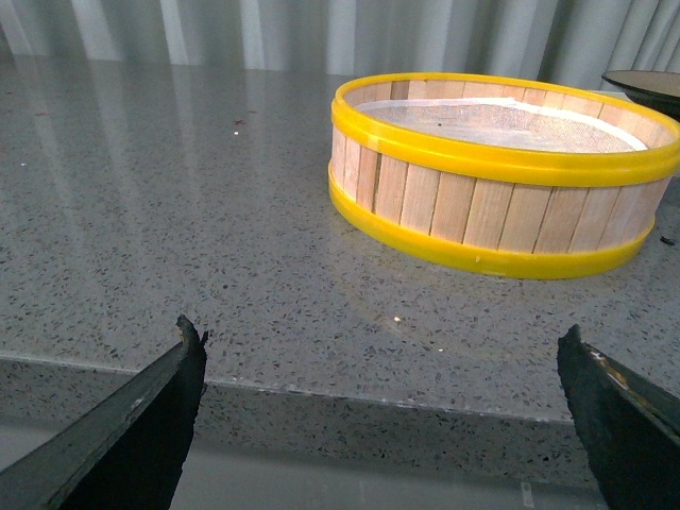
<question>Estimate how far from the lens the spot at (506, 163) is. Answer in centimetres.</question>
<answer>It's 19.3 centimetres away.</answer>
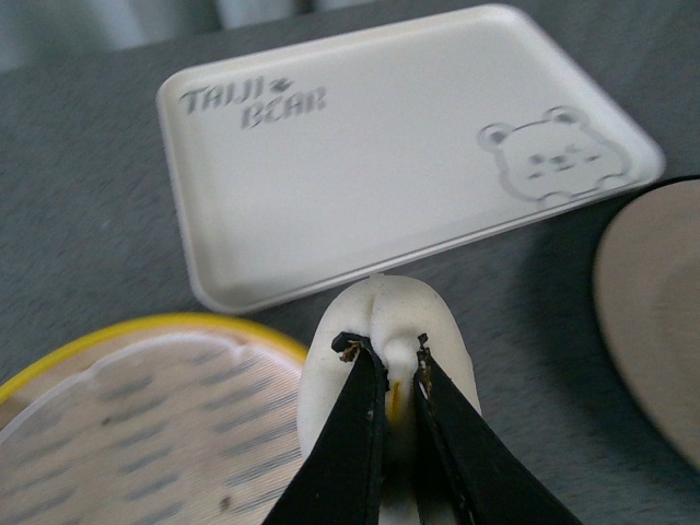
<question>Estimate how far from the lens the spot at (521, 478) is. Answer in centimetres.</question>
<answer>It's 6.2 centimetres away.</answer>
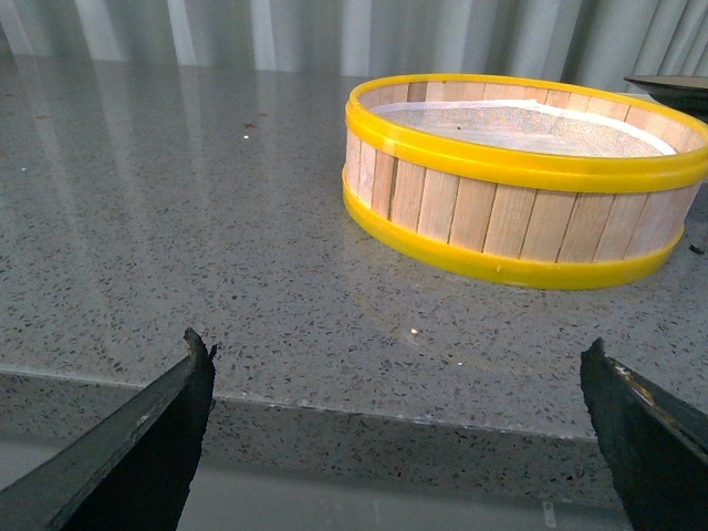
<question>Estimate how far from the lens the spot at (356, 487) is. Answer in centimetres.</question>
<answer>It's 17.3 centimetres away.</answer>
